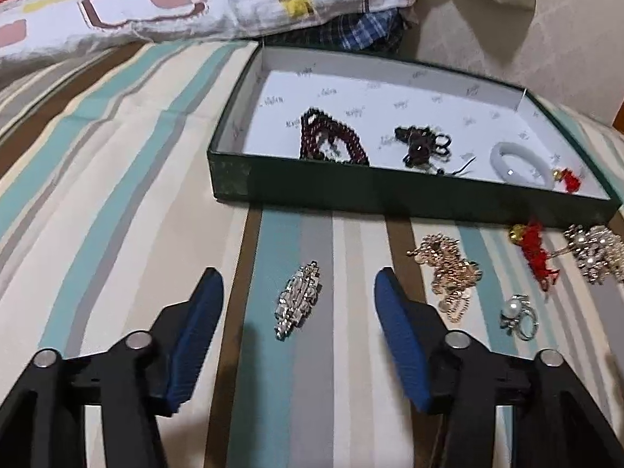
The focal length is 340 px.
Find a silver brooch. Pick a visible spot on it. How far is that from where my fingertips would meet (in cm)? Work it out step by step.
Where the fingertips would meet: at (299, 279), depth ≈ 13.1 cm
Silver brooch: at (297, 301), depth ≈ 15.1 cm
Ahead = object depth - fingertip depth = 15.1 - 13.1 = 2.0 cm
Right of the fingertips ≈ -0.1 cm
Down from the fingertips ≈ 1.6 cm
Total distance = sqrt(ahead^2 + right^2 + down^2) = sqrt(2.0^2 + (-0.1)^2 + 1.6^2) = 2.6 cm
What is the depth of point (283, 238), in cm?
18.2
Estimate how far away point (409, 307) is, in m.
0.093
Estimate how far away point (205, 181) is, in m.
0.209
